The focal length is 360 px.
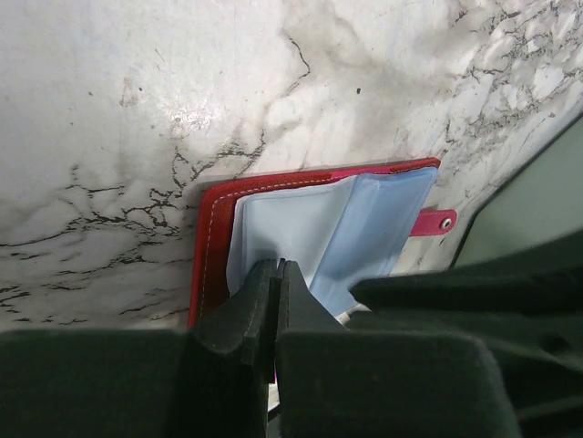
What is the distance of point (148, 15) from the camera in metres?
0.073

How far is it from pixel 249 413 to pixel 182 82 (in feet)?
0.244

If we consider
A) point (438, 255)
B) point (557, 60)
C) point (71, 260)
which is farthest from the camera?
point (438, 255)

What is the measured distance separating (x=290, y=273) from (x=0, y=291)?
7.9 cm

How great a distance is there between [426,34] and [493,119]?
0.132 meters

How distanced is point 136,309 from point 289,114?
3.25 inches

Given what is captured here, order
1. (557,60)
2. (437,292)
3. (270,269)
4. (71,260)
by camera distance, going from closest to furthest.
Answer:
(71,260), (270,269), (437,292), (557,60)

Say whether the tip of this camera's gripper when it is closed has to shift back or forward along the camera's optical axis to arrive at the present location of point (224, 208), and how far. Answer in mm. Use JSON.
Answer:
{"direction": "back", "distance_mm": 36}

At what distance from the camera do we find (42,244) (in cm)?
8.6

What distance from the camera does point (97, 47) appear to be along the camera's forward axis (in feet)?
0.231

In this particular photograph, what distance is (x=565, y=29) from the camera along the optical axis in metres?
0.233

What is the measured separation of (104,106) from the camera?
0.077 metres

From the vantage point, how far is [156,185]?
0.098m

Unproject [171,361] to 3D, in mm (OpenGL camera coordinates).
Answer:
(-11, -13, -32)

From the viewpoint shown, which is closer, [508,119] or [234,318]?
[234,318]

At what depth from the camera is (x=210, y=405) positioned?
0.046m

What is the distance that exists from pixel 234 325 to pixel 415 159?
15.3 centimetres

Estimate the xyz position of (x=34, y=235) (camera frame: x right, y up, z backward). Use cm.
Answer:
(-6.1, -0.3, -8.3)

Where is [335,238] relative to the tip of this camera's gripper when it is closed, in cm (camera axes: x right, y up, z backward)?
(2.7, 1.2, -2.3)

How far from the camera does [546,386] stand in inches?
5.81

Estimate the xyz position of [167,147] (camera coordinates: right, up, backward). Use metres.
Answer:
(-0.033, 0.020, -0.093)

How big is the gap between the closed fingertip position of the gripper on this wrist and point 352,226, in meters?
0.046

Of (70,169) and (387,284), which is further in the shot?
(387,284)

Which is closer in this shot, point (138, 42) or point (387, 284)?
point (138, 42)

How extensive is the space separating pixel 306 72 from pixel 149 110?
5.0cm

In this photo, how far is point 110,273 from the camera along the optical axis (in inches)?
4.11

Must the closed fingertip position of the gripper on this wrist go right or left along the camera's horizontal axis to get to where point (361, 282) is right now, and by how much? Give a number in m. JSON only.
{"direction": "right", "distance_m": 0.040}
